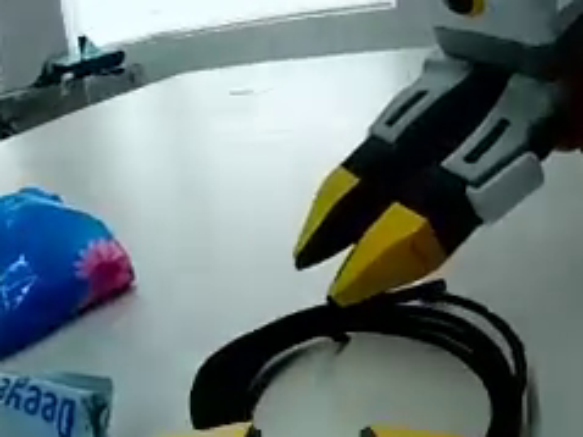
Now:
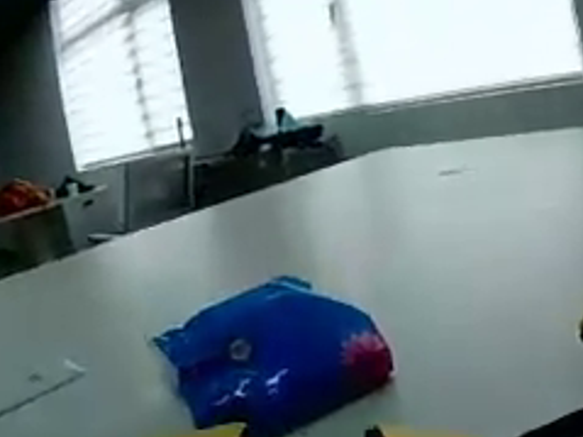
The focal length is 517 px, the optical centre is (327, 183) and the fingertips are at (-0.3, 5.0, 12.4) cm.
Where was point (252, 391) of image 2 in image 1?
out of view
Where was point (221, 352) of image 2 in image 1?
out of view
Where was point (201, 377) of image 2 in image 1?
out of view
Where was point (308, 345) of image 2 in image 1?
[47, 257]
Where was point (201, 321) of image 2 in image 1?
out of view
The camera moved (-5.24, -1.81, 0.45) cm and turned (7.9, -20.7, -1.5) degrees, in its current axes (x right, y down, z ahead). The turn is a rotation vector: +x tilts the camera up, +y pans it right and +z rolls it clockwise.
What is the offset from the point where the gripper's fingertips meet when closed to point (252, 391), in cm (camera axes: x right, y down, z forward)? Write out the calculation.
Same point in image 1: out of view, so can't triangulate
Depth by eye ≈ 27.4 cm
Right of the camera ≈ -4.2 cm
Down from the camera ≈ 11.8 cm
From the fingertips = (right, down, depth) - fingertips = (-4.2, 11.8, 27.4) - (-0.3, 5.0, 12.4) = (-3.9, 6.8, 15.0) cm
Between the fingers? no
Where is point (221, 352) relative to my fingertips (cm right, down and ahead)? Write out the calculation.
Same point in image 1: out of view, so can't triangulate
Depth by eye ≈ 29.2 cm
Right of the camera ≈ -6.3 cm
Down from the camera ≈ 10.1 cm
From the fingertips = (right, down, depth) - fingertips = (-6.3, 10.1, 29.2) - (-0.3, 5.0, 12.4) = (-6.0, 5.1, 16.8) cm
Between the fingers? no
